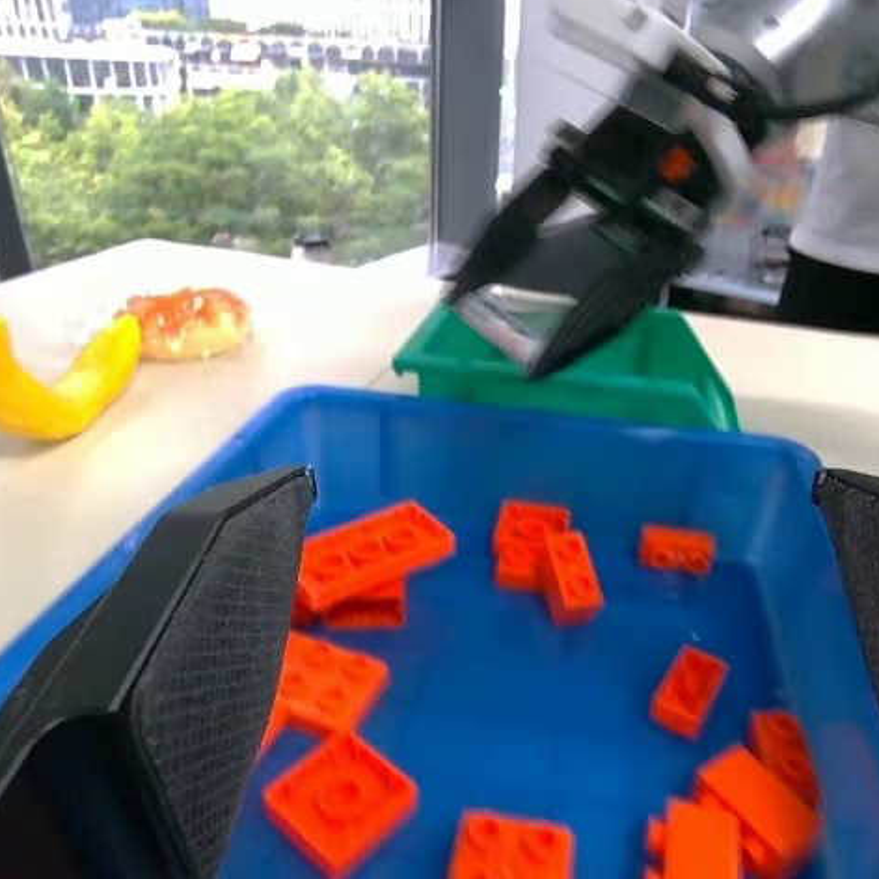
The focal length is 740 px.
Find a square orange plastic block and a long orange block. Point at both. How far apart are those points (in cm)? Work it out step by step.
Square orange plastic block: at (339, 803), depth ≈ 20.3 cm
Long orange block: at (695, 840), depth ≈ 19.5 cm
Difference in the image plane ≈ 9.7 cm
Depth difference = 20.3 − 19.5 = 0.8 cm
Total distance = √(difference in the image plane² + depth difference²) = √(9.7² + 0.8²) = 9.7 cm
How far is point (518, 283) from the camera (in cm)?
28.1
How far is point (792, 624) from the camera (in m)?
0.269
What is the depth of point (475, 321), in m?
0.282
